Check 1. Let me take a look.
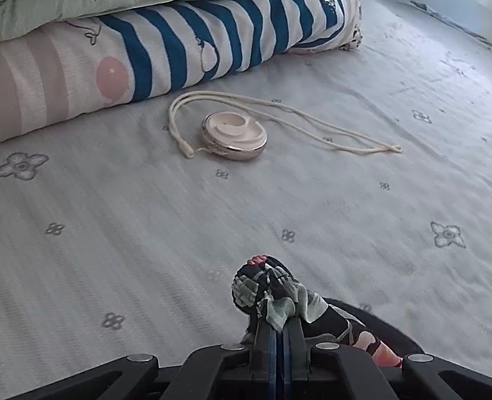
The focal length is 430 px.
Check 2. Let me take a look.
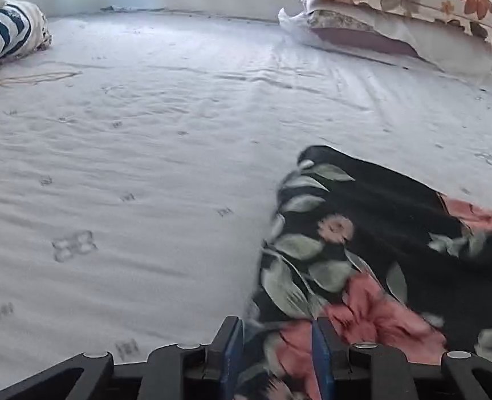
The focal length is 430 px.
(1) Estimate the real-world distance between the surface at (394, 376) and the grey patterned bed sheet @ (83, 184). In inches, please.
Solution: 13.6 inches
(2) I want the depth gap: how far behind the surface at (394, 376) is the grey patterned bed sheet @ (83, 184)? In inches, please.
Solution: 11.4 inches
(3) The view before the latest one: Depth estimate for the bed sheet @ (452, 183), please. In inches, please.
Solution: 18.4 inches
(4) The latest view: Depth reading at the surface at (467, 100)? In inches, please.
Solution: 38.2 inches
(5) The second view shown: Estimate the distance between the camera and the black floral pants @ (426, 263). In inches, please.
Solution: 11.3 inches
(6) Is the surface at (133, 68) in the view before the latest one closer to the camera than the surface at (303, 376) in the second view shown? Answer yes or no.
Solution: No
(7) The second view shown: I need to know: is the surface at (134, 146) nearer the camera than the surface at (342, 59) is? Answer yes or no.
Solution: Yes
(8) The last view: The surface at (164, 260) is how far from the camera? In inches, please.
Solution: 11.4 inches
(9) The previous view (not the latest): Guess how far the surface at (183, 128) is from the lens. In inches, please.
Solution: 16.2 inches
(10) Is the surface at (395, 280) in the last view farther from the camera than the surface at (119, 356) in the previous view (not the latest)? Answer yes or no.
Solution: Yes
